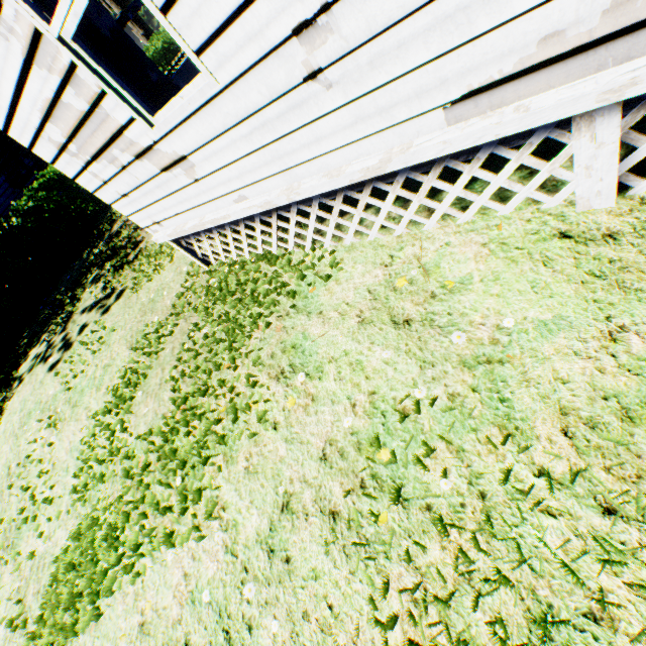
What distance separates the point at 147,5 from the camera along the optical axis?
1.91m

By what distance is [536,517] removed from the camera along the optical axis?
1.59 m

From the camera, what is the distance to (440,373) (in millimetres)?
2256

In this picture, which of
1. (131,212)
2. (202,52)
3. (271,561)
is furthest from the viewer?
(131,212)

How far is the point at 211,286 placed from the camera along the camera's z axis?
507 cm

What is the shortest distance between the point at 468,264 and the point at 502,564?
1.92 meters

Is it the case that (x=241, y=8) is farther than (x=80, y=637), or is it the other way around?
(x=80, y=637)

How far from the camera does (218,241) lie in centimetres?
455

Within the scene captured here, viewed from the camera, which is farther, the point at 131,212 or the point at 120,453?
the point at 131,212

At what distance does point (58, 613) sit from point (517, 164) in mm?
5643

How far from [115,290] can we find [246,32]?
25.2 ft

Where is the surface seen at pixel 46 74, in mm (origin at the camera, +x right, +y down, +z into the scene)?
(-2275, -2051, 2662)

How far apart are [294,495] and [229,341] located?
2.01m

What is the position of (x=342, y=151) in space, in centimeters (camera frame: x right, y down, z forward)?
(15, -128, 241)

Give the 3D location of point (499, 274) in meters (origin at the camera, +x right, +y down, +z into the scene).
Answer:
(1.28, -0.36, 2.36)

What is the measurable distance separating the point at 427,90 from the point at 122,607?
450 cm

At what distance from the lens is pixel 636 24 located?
136 centimetres

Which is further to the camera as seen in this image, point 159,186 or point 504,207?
point 159,186

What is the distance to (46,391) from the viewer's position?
703 cm

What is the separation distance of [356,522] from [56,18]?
3.90 meters

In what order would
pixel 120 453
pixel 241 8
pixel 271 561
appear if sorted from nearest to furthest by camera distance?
pixel 241 8, pixel 271 561, pixel 120 453

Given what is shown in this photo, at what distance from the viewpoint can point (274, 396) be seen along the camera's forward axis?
3.05m

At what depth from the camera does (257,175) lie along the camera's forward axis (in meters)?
2.94
